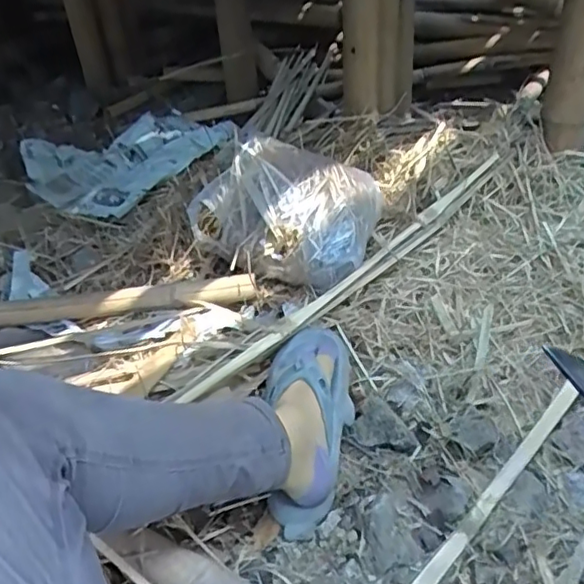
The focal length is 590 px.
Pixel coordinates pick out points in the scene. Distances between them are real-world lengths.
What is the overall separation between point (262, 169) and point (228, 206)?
0.09m

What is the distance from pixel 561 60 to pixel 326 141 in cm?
50.6

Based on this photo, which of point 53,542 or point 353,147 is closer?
point 53,542

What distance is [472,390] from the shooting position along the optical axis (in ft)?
2.81

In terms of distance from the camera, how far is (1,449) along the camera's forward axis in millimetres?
397

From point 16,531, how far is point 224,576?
1.016 feet

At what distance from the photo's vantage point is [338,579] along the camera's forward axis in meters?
0.70

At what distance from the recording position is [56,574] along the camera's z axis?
14.68 inches

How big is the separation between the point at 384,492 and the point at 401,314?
0.963ft

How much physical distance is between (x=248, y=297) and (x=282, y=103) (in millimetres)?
764

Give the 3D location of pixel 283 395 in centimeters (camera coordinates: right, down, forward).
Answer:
(-1.1, 13.9, 79.5)

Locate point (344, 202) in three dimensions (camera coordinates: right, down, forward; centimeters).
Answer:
(8.6, -14.7, 97.1)

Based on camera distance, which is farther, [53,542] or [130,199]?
[130,199]

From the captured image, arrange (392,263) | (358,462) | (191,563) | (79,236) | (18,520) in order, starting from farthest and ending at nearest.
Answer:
(79,236) → (392,263) → (358,462) → (191,563) → (18,520)

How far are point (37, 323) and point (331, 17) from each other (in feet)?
4.04

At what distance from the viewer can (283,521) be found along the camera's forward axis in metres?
0.75

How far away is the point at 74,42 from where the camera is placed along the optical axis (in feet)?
5.85

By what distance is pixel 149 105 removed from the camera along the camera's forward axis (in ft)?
5.60

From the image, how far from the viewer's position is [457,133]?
3.946ft

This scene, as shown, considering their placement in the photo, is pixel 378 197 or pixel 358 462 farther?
pixel 378 197

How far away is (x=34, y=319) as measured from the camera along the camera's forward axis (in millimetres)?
1003

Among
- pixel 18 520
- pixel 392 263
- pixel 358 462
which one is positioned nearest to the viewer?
pixel 18 520

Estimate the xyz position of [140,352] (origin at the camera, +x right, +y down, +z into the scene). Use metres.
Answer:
(-0.235, 0.094, 0.915)
